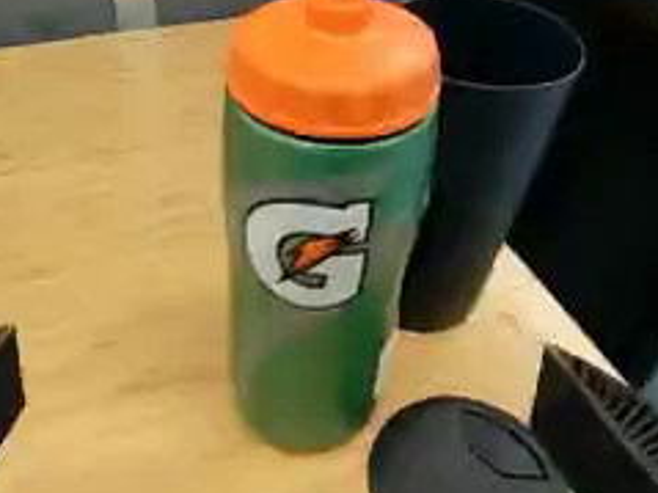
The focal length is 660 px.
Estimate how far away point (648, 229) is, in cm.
51.0
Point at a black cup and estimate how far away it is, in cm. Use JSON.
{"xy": [510, 56], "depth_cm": 32.2}
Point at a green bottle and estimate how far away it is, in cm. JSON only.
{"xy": [334, 70], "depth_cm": 18.9}
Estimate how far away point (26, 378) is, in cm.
33.5
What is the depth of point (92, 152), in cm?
47.8
